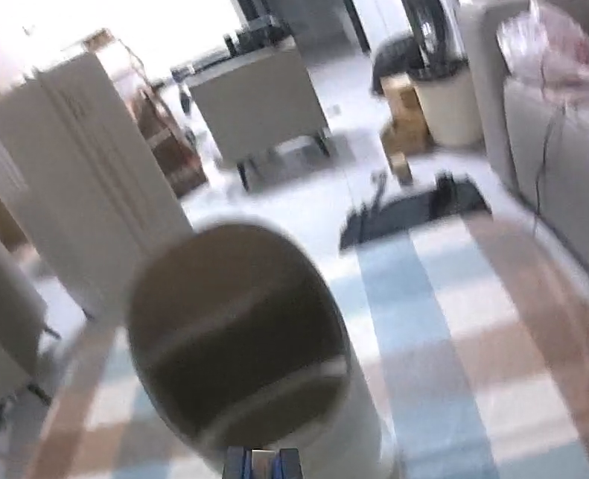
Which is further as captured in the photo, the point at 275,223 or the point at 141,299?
the point at 275,223

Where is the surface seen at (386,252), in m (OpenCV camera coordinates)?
(0.101, 0.013, 0.497)

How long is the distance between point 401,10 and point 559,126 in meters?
2.29

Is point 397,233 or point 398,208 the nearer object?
point 397,233

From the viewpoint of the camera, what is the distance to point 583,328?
1.035ft

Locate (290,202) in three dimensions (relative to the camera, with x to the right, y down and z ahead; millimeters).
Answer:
(-14, -128, 1573)

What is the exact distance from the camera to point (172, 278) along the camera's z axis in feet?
0.84

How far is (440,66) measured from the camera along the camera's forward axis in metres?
1.40

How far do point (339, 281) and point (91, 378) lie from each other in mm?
314

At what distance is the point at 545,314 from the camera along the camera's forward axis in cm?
34.4

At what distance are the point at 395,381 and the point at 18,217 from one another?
1166 mm

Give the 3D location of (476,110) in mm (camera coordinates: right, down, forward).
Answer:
(590, -445, 1389)

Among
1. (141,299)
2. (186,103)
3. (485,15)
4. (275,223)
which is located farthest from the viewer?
(186,103)

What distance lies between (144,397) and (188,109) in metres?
2.17

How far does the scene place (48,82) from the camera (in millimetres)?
828

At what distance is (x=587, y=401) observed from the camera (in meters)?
0.26

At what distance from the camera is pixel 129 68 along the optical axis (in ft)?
7.91

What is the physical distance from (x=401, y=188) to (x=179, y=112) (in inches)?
63.08

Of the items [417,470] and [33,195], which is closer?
[417,470]

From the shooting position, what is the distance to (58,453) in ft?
1.30

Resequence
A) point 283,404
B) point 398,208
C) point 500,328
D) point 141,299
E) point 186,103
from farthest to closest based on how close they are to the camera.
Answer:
1. point 186,103
2. point 398,208
3. point 500,328
4. point 141,299
5. point 283,404

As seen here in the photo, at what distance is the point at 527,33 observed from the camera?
791 millimetres

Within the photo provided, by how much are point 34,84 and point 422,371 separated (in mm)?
901
